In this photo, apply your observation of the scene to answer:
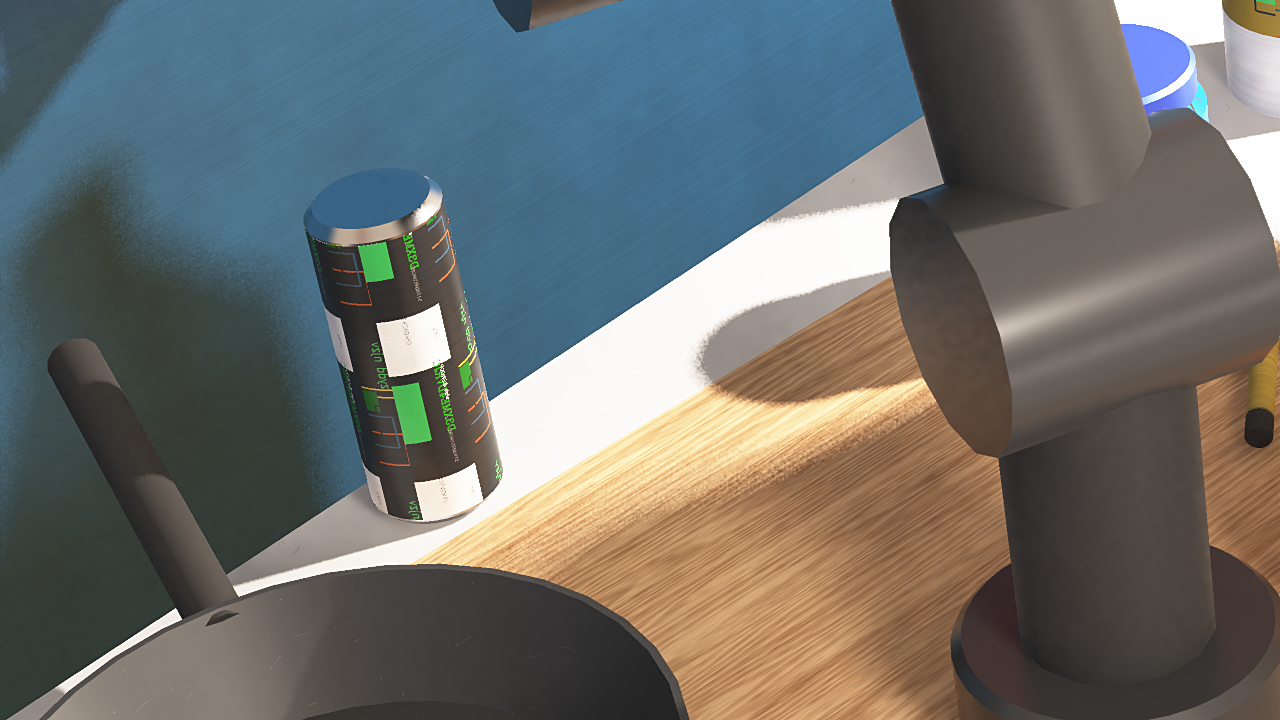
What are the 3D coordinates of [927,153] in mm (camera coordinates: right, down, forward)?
(128, -92, 1443)

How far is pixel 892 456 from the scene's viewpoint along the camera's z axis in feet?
4.090

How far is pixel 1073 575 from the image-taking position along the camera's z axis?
1034mm

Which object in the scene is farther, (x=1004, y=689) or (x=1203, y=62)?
(x=1203, y=62)

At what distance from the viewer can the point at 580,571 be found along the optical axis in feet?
3.988

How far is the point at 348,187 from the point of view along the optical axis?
3.992 feet

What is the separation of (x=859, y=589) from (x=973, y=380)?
20.1cm

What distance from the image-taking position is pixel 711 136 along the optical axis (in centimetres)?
176.3

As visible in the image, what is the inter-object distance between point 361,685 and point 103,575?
16.46 inches

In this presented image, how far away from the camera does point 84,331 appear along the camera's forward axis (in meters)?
1.497

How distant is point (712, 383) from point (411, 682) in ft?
0.711

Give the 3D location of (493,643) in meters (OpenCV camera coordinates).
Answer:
(-0.052, 0.100, 1.146)

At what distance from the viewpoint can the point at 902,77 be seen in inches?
73.38

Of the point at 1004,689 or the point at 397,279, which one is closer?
the point at 1004,689

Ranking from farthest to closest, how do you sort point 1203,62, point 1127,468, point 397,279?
point 1203,62 > point 397,279 > point 1127,468

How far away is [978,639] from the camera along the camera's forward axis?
1086mm

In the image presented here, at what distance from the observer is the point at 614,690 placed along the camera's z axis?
1.108 meters

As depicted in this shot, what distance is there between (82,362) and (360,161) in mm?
350

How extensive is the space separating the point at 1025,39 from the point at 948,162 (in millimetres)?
49

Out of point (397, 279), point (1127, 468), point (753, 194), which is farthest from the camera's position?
point (753, 194)

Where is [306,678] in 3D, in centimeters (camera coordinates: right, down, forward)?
(-12.0, 11.4, 116.0)

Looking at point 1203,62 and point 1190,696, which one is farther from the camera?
point 1203,62

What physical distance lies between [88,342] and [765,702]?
323 mm
